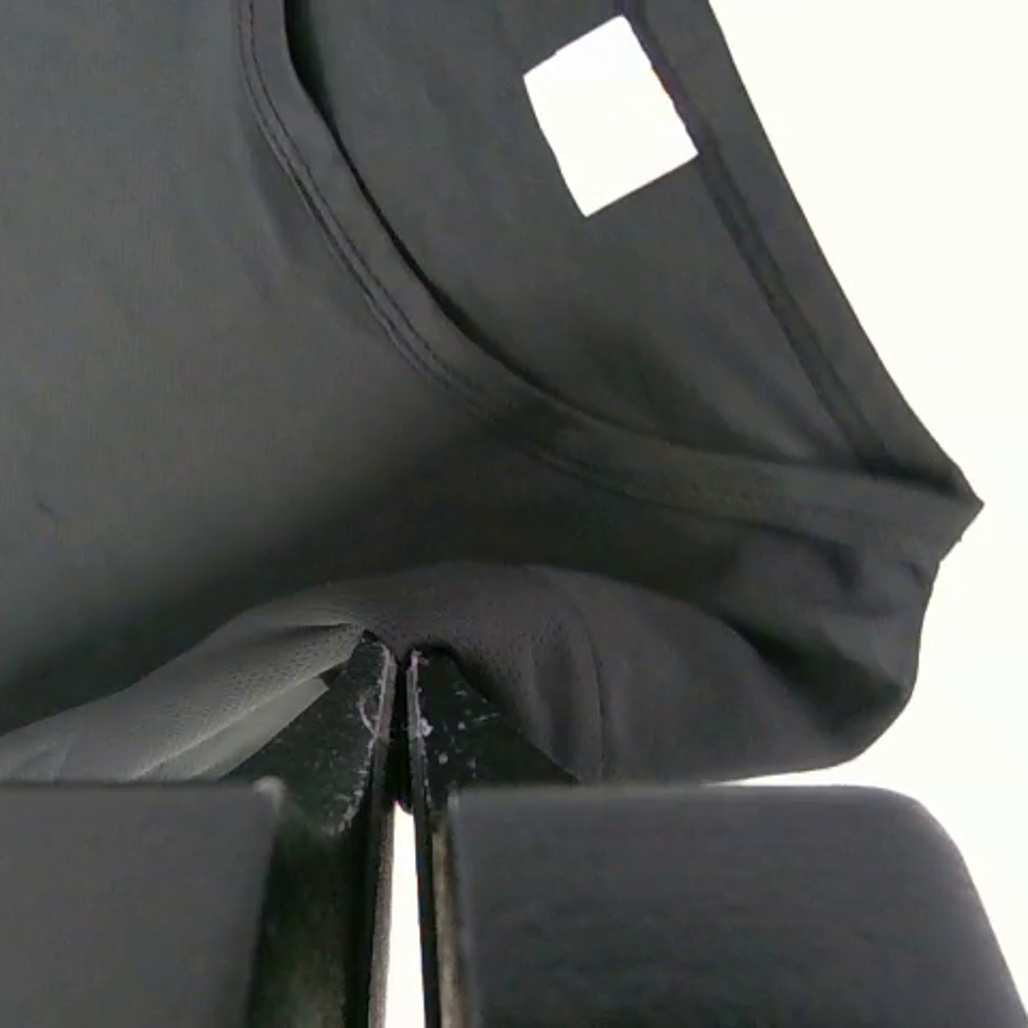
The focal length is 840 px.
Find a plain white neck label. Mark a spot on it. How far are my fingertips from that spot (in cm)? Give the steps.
Where the fingertips would meet: at (400, 633), depth ≈ 14.9 cm
Plain white neck label: at (611, 116), depth ≈ 16.5 cm
Ahead = object depth - fingertip depth = 16.5 - 14.9 = 1.6 cm
Right of the fingertips ≈ 4.2 cm
Down from the fingertips ≈ -10.0 cm
Total distance = √(ahead² + right² + down²) = √(1.6² + 4.2² + (-10.0)²) = 11.0 cm
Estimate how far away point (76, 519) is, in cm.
25.0
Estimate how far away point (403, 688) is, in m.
0.11
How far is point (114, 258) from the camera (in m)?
0.22
